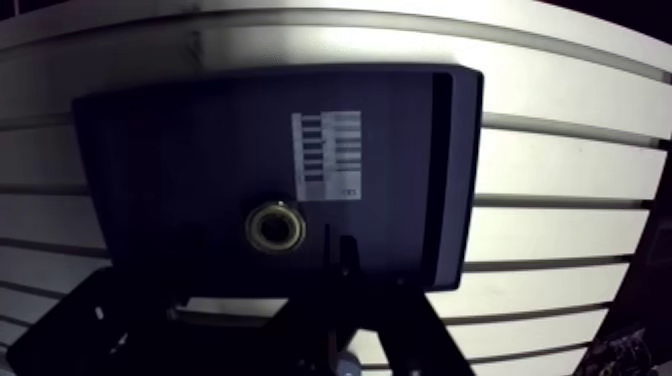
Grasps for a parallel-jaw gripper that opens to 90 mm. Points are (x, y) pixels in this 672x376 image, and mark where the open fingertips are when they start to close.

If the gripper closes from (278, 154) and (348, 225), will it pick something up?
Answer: No

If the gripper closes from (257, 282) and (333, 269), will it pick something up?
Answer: No

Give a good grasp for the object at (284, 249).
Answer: [[229, 211], [323, 235]]

